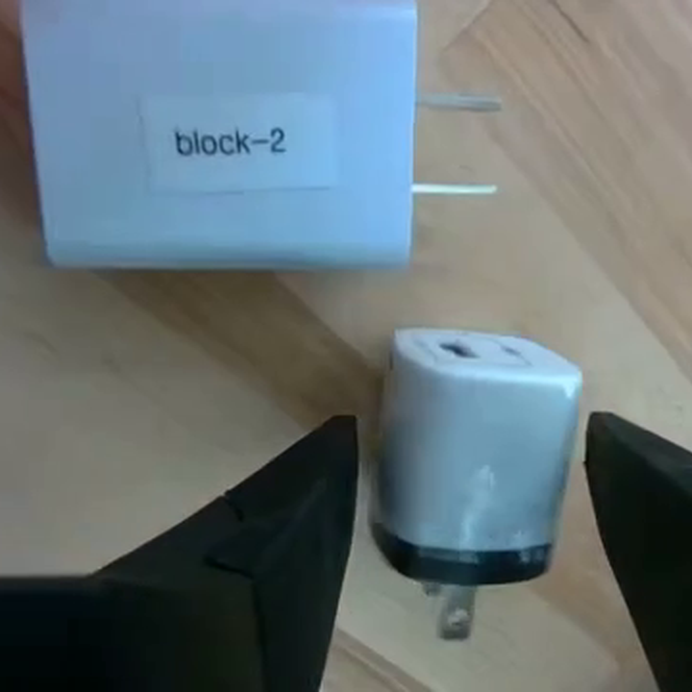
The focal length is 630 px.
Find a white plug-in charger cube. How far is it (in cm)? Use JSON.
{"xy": [225, 106], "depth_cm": 7.7}
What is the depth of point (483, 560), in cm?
9.7
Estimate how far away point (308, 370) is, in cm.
11.6
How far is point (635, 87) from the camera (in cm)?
11.7
